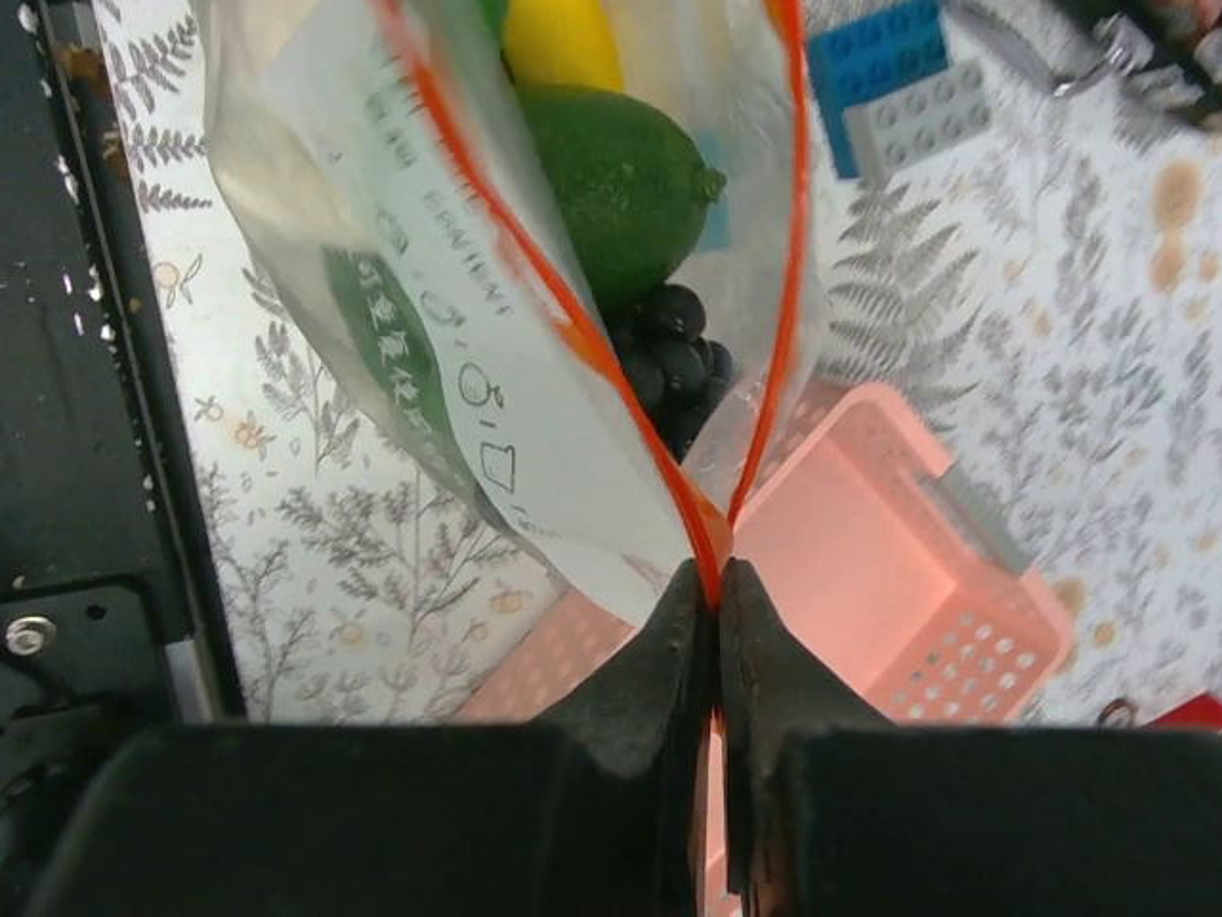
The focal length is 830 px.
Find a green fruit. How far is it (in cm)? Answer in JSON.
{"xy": [638, 190], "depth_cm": 20.8}
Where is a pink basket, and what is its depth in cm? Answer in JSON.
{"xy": [913, 600], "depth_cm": 48.7}
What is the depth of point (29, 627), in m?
0.303
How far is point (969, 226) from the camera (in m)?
0.432
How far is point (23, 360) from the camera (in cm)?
28.4
